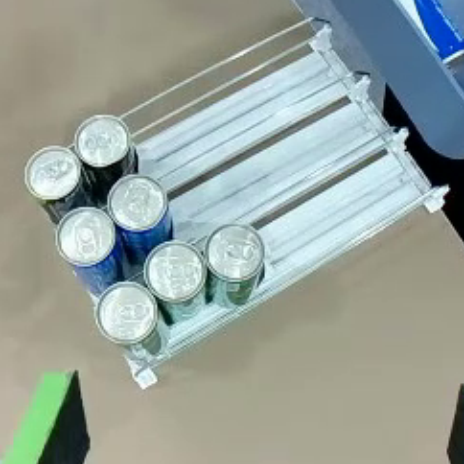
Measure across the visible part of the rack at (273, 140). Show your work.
Physical span ≈ 26.0 cm
Edge pixels: (170, 88), (290, 284)
Span in pixels = √((290 - 170)² + (284 - 88)²) = 230 px
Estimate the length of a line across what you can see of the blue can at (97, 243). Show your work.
Physical span ≈ 4.6 cm
Edge pixels: (70, 264), (113, 232)
Span in pixels = √((113 - 70)² + (264 - 232)²) = 54 px
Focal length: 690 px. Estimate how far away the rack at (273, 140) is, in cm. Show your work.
Distance from the camera = focal length × physical span / span in pixels = 690 × 26.0 / 230 = 78.0 cm
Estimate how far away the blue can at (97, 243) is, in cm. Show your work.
Distance from the camera = focal length × physical span / span in pixels = 690 × 4.6 / 54 = 58.8 cm
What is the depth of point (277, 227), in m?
0.727
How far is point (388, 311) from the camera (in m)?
0.711
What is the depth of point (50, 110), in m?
0.762
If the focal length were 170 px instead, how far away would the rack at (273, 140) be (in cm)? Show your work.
Distance from the camera = focal length × physical span / span in pixels = 170 × 26.0 / 230 = 19.2 cm
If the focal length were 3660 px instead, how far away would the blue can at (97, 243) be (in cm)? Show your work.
Distance from the camera = focal length × physical span / span in pixels = 3660 × 4.6 / 54 = 311.8 cm
